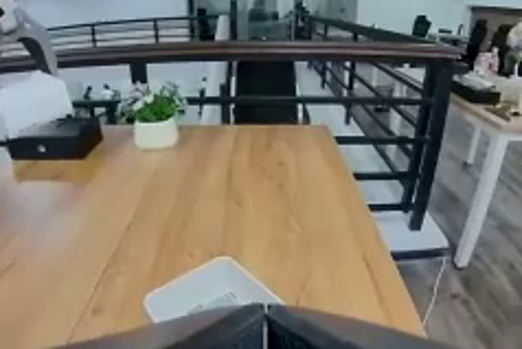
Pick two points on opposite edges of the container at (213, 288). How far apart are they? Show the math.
Actual size ≈ 13.3 cm
Edges: (146, 297), (254, 279)
Apparent size = √((254 - 146)² + (297 - 279)²) = 109 px
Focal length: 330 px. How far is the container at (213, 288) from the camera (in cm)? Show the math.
Depth = focal length · actual size / apparent size = 330 · 13.3 / 109 = 40.3 cm
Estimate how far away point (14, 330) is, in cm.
35.0
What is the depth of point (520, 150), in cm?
273.8
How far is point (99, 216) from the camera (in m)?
0.60
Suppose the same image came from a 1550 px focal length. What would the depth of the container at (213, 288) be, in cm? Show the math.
Depth = focal length · actual size / apparent size = 1550 · 13.3 / 109 = 189.1 cm
